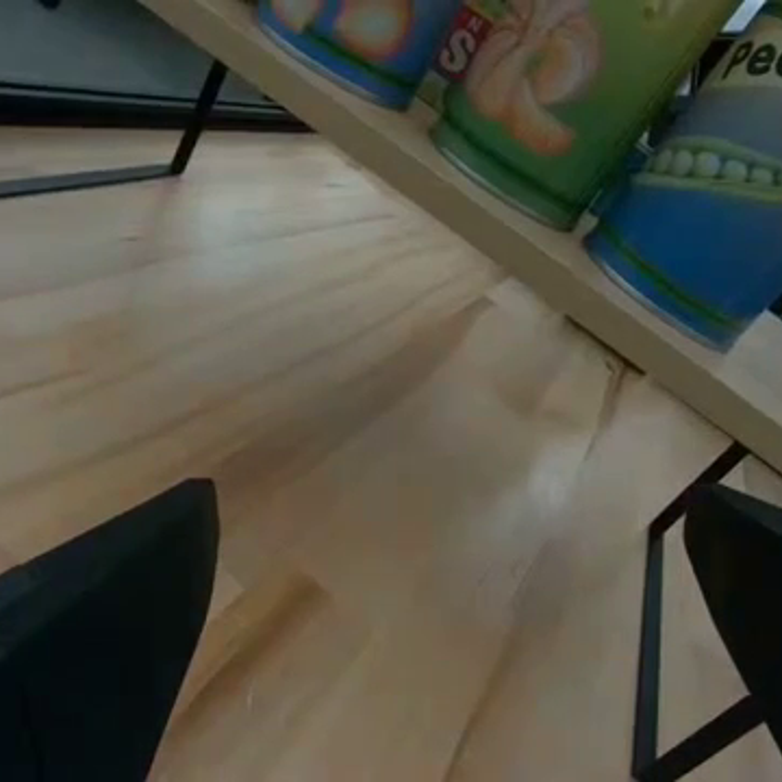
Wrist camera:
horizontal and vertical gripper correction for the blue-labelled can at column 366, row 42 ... left by 2.3 cm; up by 8.7 cm
